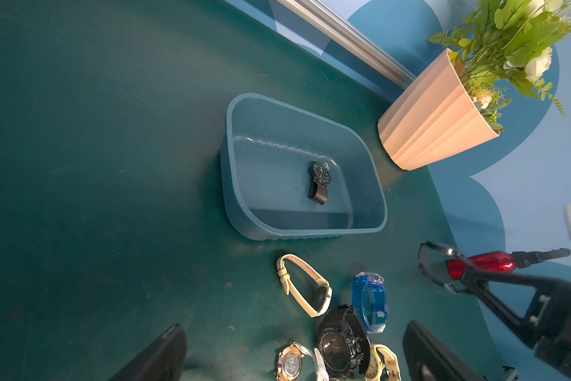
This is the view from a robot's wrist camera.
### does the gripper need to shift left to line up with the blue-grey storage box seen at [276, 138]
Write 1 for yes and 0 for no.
1

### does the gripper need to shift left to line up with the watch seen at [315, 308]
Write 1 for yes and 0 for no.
0

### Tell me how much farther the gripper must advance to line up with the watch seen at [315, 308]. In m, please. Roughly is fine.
0.11 m

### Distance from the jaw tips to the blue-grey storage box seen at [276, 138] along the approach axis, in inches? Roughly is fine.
10 in

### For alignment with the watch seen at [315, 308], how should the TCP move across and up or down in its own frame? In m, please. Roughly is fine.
0.02 m right; 0.14 m down

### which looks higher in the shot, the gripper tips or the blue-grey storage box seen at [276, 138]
the blue-grey storage box seen at [276, 138]

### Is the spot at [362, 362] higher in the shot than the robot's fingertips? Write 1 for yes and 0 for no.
0

